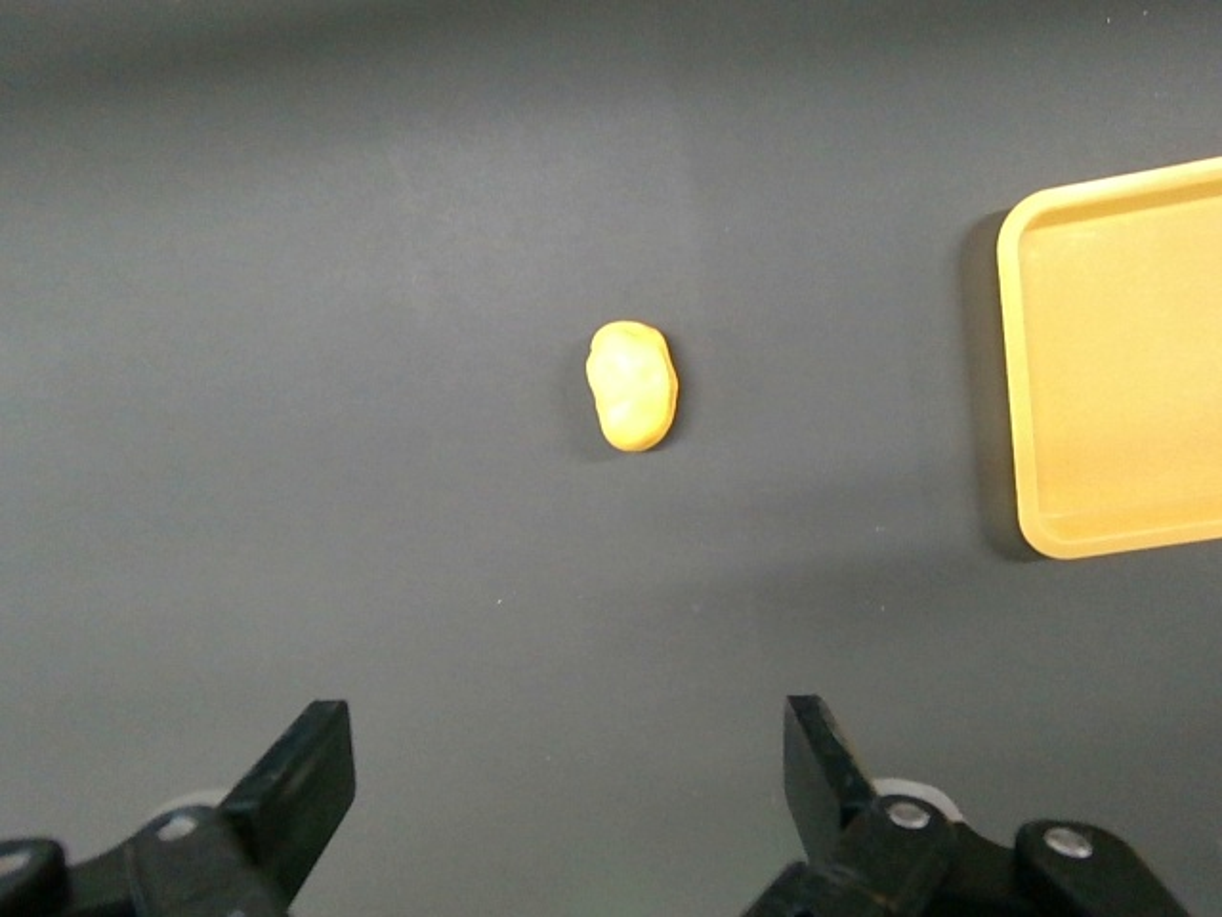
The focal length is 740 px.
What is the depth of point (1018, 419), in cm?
52.4
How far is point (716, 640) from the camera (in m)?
0.601
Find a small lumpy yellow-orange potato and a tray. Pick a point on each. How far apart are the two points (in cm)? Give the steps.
Small lumpy yellow-orange potato: pixel (631, 371), depth: about 51.5 cm
Tray: pixel (1110, 266), depth: about 52.2 cm
Gap across the image: about 35.0 cm
Depth gap = 52.2 - 51.5 = 0.7 cm
Straight-line distance = sqrt(gap across the image^2 + depth gap^2) = sqrt(35.0^2 + 0.7^2) = 35.0 cm
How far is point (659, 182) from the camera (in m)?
0.539
